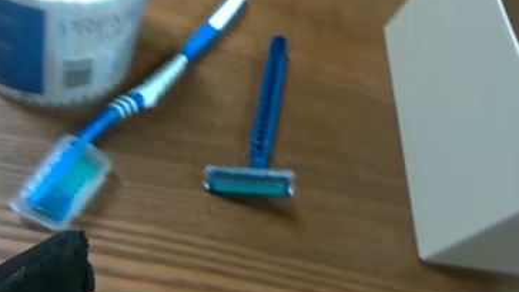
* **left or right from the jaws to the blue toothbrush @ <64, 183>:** left
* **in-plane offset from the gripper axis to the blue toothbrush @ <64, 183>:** left by 102 mm, down by 45 mm
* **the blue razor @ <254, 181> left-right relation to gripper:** left
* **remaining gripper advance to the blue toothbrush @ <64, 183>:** 82 mm
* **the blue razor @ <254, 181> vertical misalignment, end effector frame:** down by 68 mm
